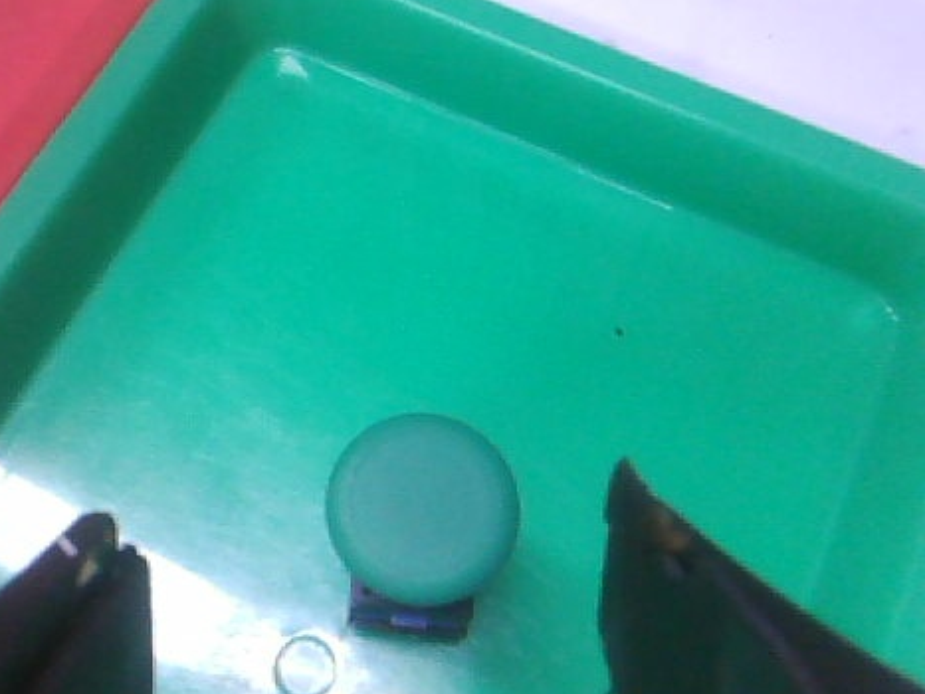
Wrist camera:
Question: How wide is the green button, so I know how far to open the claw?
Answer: 3.7 centimetres

